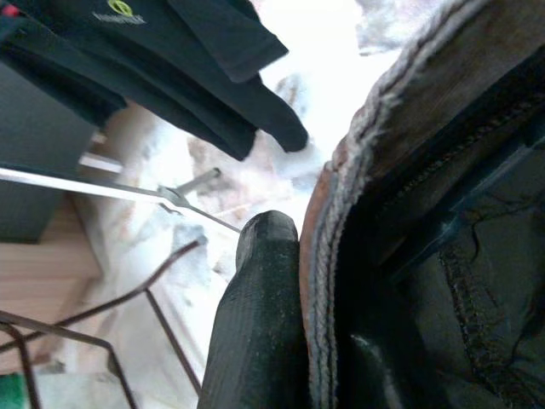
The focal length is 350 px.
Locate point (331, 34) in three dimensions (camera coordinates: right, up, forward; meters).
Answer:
(0.157, 0.447, 0.922)

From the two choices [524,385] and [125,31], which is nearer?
[524,385]

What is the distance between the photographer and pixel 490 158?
8.2 cm

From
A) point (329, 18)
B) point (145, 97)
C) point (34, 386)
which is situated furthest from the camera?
point (329, 18)

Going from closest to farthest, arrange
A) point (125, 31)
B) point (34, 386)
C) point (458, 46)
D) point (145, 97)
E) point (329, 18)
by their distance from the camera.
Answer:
1. point (458, 46)
2. point (125, 31)
3. point (145, 97)
4. point (34, 386)
5. point (329, 18)

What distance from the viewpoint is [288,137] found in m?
0.782

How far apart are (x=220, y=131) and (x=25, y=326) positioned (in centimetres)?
67.2

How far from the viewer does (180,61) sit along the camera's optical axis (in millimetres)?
500

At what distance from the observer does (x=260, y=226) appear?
0.083 m

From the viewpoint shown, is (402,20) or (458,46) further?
(402,20)

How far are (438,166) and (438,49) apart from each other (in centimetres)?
2.9

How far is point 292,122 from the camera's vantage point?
743 mm

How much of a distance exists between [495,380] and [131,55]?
553 mm

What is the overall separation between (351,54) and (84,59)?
0.629 m

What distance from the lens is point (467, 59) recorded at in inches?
2.52

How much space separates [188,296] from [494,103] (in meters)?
1.100

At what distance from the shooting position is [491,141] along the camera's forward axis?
0.079m

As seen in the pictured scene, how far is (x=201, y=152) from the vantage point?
3.774ft

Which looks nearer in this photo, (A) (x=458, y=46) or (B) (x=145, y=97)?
(A) (x=458, y=46)

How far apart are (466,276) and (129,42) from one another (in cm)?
52.9

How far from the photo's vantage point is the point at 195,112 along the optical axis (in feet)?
2.026

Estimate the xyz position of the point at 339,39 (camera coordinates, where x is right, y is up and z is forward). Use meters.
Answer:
(0.175, 0.426, 0.906)

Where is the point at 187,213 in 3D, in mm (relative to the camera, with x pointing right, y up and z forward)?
(-188, -30, 743)
